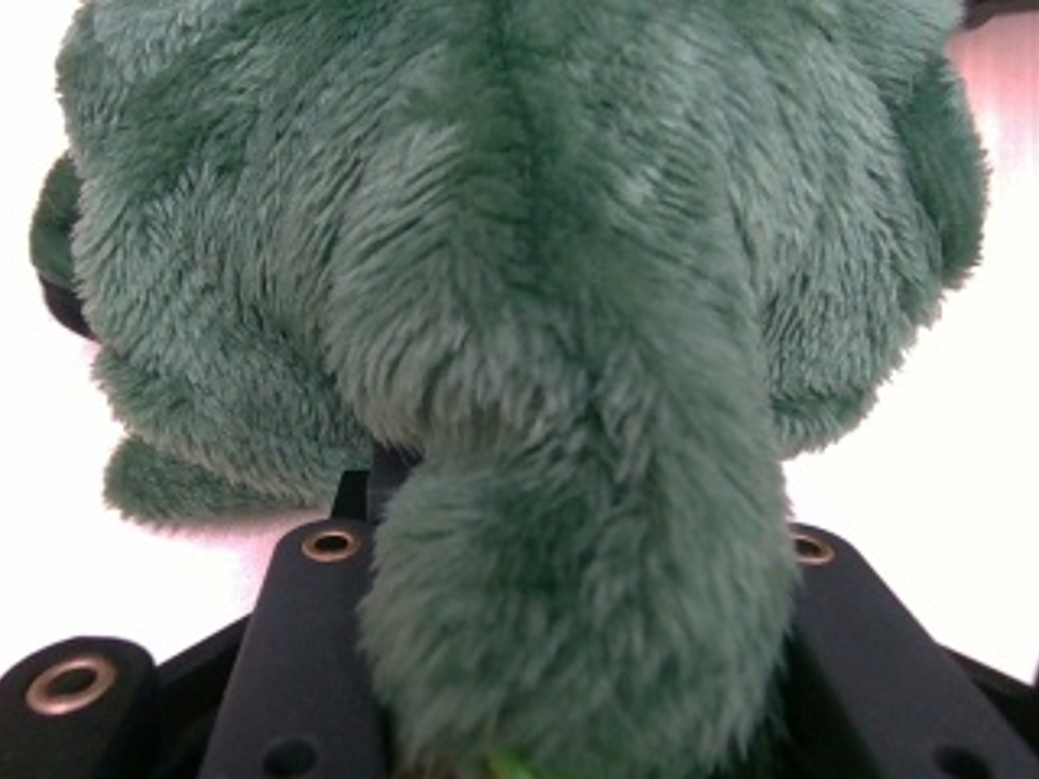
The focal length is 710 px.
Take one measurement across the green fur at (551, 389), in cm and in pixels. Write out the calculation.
True size ≈ 10.7 cm
Opposite edges: (105, 389), (871, 389)
Size in the image = 871 - 105 = 766 px
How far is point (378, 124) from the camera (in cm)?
7.9
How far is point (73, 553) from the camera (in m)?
0.136
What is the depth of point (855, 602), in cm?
7.0
